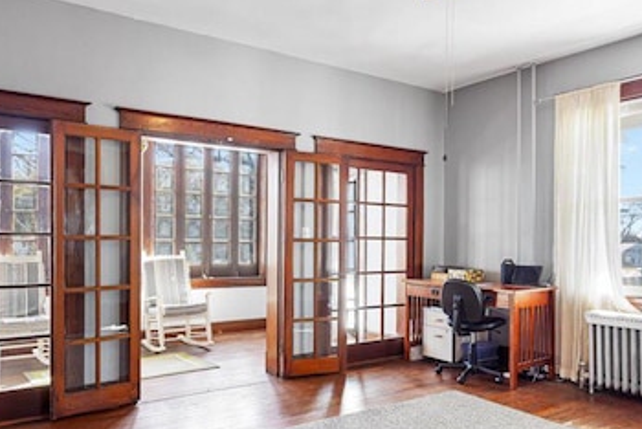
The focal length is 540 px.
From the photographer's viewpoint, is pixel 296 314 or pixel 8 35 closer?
pixel 8 35

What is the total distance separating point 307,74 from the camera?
5.20m

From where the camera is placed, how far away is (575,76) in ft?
16.3

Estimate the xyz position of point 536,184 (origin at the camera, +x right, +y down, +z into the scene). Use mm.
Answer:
(2072, -278, 5234)

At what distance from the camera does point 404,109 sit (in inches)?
233

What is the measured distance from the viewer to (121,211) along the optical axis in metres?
4.14

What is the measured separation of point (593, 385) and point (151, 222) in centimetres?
543

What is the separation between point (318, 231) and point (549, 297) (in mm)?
2224

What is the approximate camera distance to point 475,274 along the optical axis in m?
5.39

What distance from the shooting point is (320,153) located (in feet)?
17.1

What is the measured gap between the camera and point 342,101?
544 cm

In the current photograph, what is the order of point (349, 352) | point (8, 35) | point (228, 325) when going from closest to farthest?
1. point (8, 35)
2. point (349, 352)
3. point (228, 325)

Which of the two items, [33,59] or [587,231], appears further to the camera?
[587,231]

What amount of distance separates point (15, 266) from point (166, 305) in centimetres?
262

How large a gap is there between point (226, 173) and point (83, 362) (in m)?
4.23

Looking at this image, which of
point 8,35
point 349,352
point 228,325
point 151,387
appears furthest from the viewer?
point 228,325

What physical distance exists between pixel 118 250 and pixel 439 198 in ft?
11.7

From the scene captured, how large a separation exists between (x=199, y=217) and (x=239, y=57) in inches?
127

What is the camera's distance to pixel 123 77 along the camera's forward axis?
13.7 ft

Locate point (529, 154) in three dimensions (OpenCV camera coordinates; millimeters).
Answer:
(2023, -565, 5309)

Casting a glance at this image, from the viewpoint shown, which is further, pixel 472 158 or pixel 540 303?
pixel 472 158

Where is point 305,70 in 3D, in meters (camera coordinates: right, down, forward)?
(-0.14, -1.33, 5.19)

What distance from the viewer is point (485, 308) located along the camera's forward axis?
4.83m
